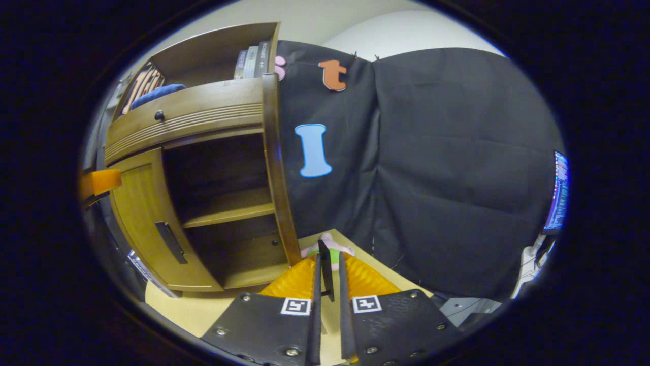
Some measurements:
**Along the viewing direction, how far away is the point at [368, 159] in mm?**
The camera is 909 millimetres from the point at [368, 159].

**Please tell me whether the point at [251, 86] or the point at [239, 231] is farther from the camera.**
The more distant is the point at [239, 231].

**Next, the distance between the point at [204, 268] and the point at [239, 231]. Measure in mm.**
approx 352 millimetres

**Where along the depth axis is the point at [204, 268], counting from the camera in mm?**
Around 290 millimetres.

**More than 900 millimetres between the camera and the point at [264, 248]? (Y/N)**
N.

